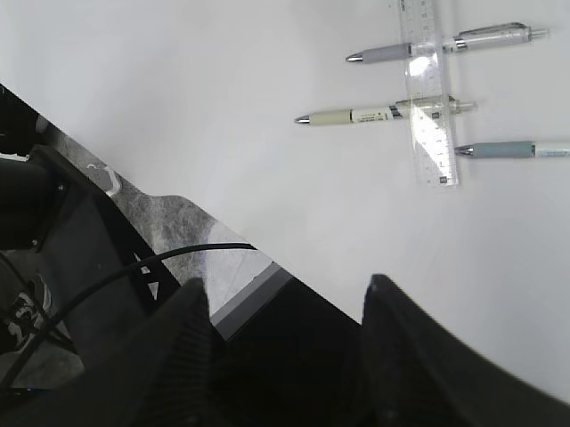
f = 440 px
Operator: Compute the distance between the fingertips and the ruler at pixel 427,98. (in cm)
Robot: 26.9
